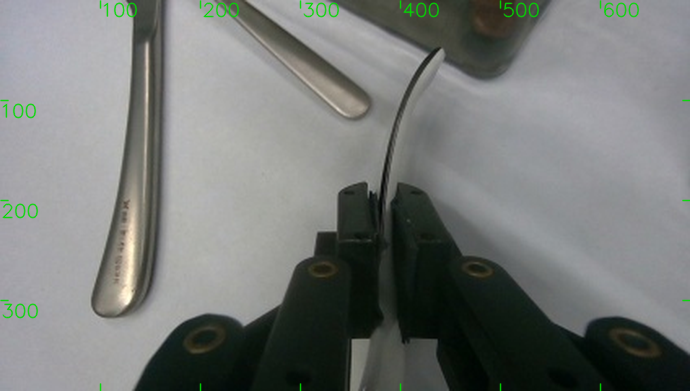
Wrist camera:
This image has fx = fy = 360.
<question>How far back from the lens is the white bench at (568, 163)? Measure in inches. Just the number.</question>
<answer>4.8</answer>
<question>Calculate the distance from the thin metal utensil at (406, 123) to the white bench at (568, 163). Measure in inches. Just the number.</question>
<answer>2.3</answer>
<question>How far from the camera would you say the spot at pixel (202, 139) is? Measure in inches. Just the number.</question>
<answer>5.4</answer>
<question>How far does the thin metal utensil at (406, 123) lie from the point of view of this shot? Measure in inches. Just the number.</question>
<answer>4.9</answer>
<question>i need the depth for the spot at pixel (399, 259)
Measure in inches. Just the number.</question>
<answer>3.4</answer>
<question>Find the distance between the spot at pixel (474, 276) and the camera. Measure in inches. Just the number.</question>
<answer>2.7</answer>
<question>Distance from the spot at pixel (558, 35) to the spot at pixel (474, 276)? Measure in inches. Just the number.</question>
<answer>4.7</answer>
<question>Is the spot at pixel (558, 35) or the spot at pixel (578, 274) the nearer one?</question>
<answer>spot at pixel (578, 274)</answer>
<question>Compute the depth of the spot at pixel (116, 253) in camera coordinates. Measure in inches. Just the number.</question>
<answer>4.9</answer>
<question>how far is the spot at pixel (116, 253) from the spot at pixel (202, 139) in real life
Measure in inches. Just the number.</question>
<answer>2.0</answer>
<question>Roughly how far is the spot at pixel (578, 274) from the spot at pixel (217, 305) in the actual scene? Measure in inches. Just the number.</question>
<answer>4.7</answer>
